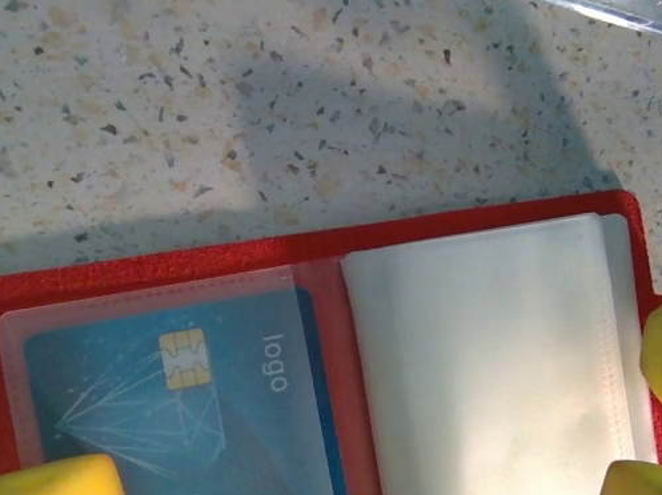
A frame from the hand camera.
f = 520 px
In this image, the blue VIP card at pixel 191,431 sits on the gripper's left.
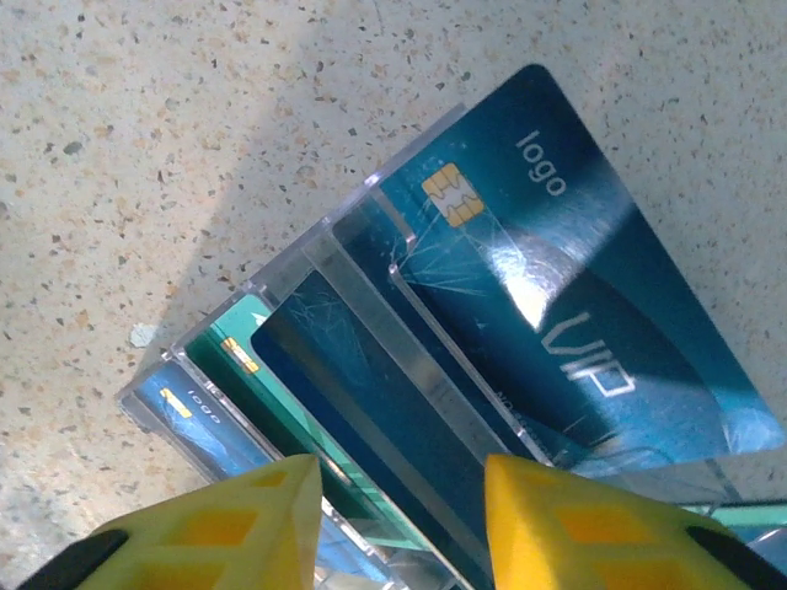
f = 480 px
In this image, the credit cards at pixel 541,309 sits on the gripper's right.
